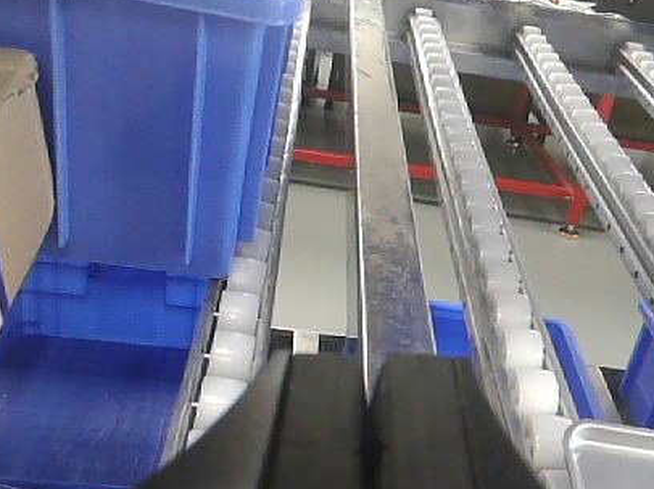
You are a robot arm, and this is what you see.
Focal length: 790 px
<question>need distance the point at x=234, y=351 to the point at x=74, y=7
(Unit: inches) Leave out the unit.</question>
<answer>8</answer>
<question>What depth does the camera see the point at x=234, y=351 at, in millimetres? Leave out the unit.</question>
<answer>438</answer>
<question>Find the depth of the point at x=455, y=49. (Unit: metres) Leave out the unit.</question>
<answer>1.09</answer>
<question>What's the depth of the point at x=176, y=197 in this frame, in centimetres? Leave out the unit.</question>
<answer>42</answer>
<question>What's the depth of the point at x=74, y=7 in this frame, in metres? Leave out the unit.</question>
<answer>0.36</answer>
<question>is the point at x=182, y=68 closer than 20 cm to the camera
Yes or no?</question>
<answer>no</answer>
